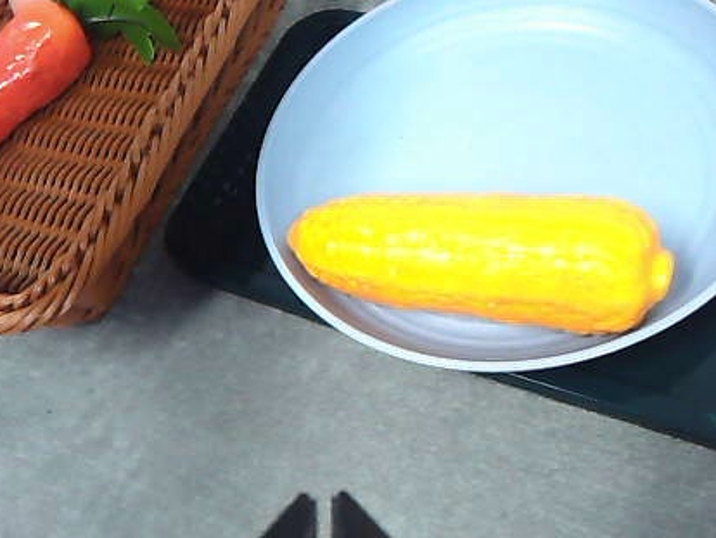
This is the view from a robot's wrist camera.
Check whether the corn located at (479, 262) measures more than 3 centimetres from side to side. yes
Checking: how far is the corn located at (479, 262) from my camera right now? 26.4 centimetres from the camera.
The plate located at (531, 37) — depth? It's 34.7 centimetres away.
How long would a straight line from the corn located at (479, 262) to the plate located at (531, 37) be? I'd say 14.1 centimetres.
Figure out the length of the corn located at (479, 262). I'd guess 13.0 centimetres.
